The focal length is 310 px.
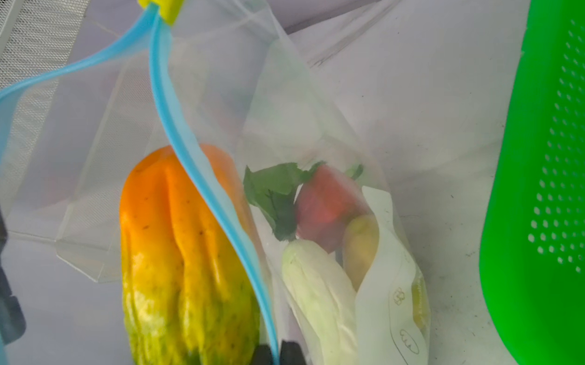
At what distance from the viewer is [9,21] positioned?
0.299m

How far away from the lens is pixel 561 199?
195 millimetres

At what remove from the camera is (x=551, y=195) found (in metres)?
0.189

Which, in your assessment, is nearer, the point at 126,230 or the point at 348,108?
the point at 126,230

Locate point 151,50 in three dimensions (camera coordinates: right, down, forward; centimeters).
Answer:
(-3.8, -3.4, 8.2)

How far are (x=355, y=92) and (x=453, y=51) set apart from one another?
4.76 inches

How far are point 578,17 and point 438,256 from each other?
0.184 m

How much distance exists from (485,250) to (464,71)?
0.210 metres

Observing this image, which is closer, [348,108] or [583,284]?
[583,284]

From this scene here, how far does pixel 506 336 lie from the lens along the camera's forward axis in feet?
0.530

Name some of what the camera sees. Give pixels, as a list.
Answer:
- yellow-brown toy potato (360, 242)
- red toy pepper (327, 209)

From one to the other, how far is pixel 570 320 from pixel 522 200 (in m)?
0.068

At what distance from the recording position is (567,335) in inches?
6.53

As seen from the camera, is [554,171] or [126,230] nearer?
[126,230]

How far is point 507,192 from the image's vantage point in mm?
179

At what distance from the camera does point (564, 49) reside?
18.9 cm

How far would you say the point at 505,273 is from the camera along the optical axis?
0.171 meters

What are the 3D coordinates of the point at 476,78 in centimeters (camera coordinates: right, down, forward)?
(17.6, -9.4, 31.1)
